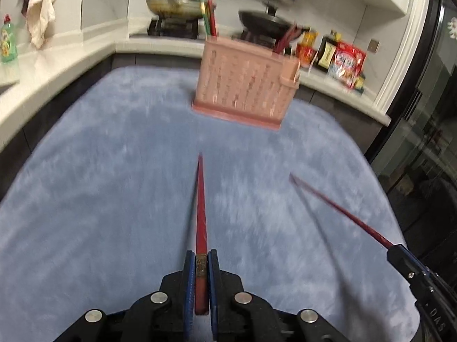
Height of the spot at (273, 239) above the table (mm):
0
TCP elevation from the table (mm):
69
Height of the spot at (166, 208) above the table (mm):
0
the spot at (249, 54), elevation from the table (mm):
131
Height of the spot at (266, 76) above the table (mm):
101
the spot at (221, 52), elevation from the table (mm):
122
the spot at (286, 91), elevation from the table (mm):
83
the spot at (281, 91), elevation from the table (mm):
80
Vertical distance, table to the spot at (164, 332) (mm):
110
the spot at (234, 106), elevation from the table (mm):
25
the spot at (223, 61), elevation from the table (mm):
107
